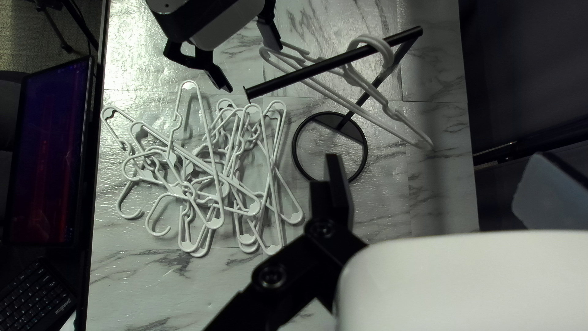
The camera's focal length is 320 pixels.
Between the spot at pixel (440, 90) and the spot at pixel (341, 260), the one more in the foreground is the spot at pixel (341, 260).
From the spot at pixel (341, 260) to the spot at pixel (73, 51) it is 64.1 inches.
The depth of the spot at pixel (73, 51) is 52.5 inches.
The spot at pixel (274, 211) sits 25.2 inches from the camera.
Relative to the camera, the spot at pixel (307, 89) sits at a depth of 27.4 inches.
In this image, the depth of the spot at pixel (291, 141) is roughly 26.4 inches.
